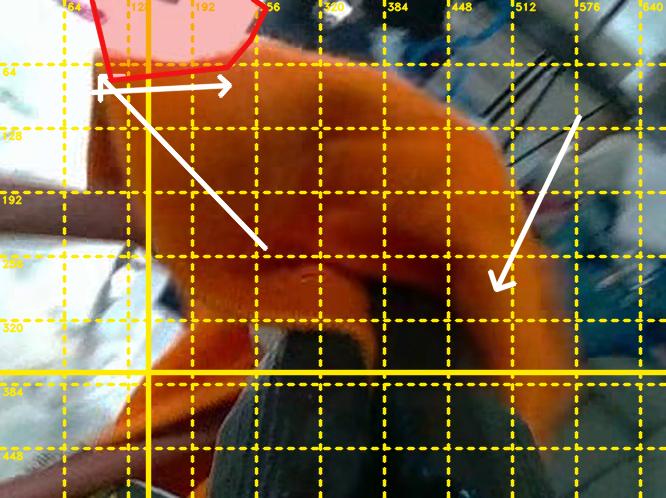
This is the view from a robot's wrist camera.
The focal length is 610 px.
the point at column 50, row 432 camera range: 88.3 cm.
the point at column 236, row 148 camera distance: 7.6 cm.
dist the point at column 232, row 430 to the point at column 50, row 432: 96.0 cm.
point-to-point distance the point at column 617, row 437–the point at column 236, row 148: 106.8 cm.
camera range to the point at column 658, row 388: 98.1 cm.
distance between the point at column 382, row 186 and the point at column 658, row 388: 106.1 cm.
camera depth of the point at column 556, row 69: 73.0 cm.
